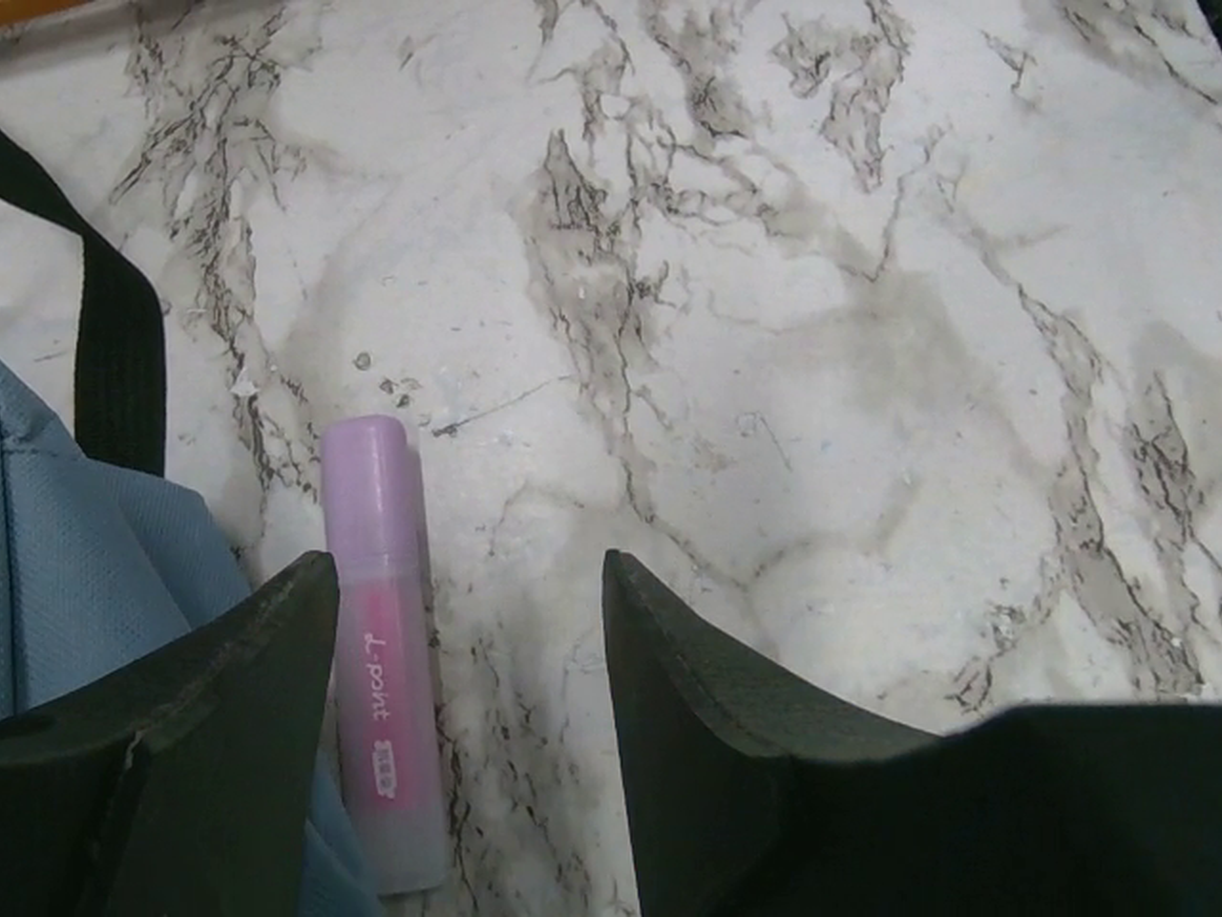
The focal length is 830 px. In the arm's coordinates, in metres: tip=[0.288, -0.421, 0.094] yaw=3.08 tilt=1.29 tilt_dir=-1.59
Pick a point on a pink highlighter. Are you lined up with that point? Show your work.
Pink highlighter: pixel (379, 671)
Spot straight below the gripper: (521, 651)
Gap right in the image: about -0.033 m
Gap up in the image: about -0.007 m
Image right, in the arm's axes = (cos(yaw), sin(yaw)) = (cos(3.08), sin(3.08)) = (-0.998, 0.062)
Image up, in the arm's axes = (-sin(yaw), cos(yaw)) = (-0.062, -0.998)
Move = gap right * image right + gap up * image up = -0.033 * (-0.998, 0.062) + (-0.007) * (-0.062, -0.998) = (0.033, 0.005) m
Target = tip + move = (0.288, -0.421) + (0.033, 0.005) = (0.321, -0.416) m
Length of the move = sqrt(0.033^2 + 0.005^2) = 0.033 m
Lined up (within 0.02 m)? 0.033 >= 0.02, so no
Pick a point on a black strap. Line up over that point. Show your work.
Black strap: pixel (104, 287)
Spot straight below the gripper: (521, 651)
Gap right in the image: about -0.135 m
Gap up in the image: about 0.122 m
Image right, in the arm's axes = (cos(yaw), sin(yaw)) = (cos(3.08), sin(3.08)) = (-0.998, 0.062)
Image up, in the arm's axes = (-sin(yaw), cos(yaw)) = (-0.062, -0.998)
Move = gap right * image right + gap up * image up = -0.135 * (-0.998, 0.062) + 0.122 * (-0.062, -0.998) = (0.127, -0.130) m
Target = tip + move = (0.288, -0.421) + (0.127, -0.130) = (0.415, -0.551) m
Length of the move = sqrt(0.127^2 + (-0.130)^2) = 0.182 m
Lined up before moving (within 0.02 m)? 0.182 >= 0.02, so no
